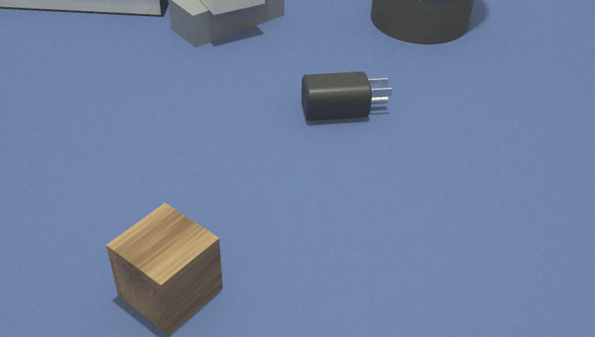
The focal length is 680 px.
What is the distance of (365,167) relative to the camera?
17.91 inches

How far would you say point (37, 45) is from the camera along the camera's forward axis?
1.836ft

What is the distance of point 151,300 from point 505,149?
26.7cm

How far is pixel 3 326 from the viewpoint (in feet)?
1.154

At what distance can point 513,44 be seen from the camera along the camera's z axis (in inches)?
22.90

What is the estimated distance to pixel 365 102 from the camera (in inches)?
18.94

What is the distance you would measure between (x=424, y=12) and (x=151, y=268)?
0.337 metres

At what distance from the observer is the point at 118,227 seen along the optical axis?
40.7 centimetres

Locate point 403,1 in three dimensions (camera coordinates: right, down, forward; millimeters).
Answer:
(87, -137, 559)

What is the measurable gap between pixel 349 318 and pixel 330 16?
330mm

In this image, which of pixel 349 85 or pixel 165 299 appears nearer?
pixel 165 299

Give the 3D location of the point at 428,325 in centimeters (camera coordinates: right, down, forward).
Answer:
(6.9, 8.3, 35.9)

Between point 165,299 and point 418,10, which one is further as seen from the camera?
point 418,10

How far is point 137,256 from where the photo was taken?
1.107ft

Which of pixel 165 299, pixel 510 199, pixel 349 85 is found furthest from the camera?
pixel 349 85

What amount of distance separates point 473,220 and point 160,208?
0.191m

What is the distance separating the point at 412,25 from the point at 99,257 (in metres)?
0.324

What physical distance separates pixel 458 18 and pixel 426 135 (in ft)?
0.466

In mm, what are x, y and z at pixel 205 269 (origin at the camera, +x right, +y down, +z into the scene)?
(-48, 52, 351)

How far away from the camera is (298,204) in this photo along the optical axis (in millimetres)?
426

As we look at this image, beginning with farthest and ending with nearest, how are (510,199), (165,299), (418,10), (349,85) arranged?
(418,10) > (349,85) > (510,199) > (165,299)

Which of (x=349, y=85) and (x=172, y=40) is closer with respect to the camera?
(x=349, y=85)

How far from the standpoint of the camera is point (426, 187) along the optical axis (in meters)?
0.441
